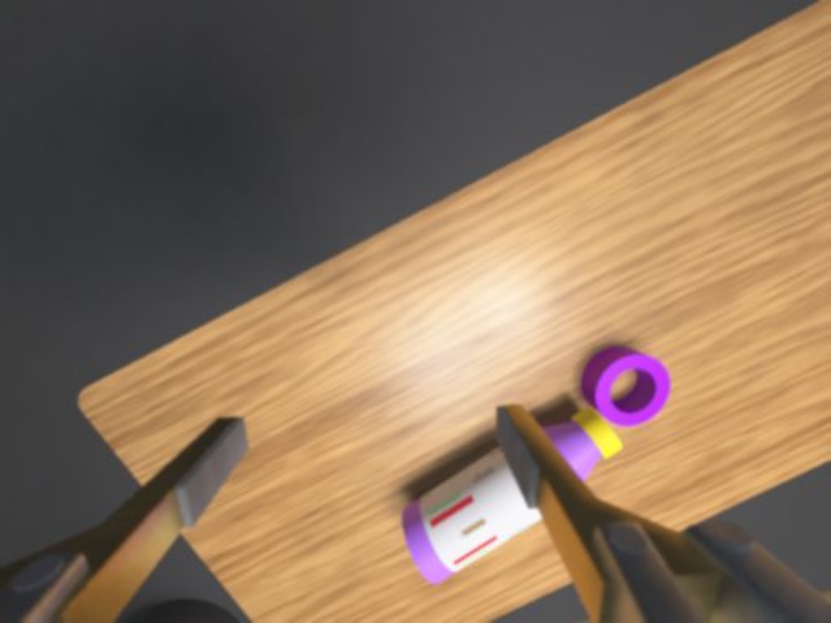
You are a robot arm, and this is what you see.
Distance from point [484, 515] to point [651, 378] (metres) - 0.14 m
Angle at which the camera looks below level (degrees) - 78 deg
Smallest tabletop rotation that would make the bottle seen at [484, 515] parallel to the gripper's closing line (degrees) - 33 deg
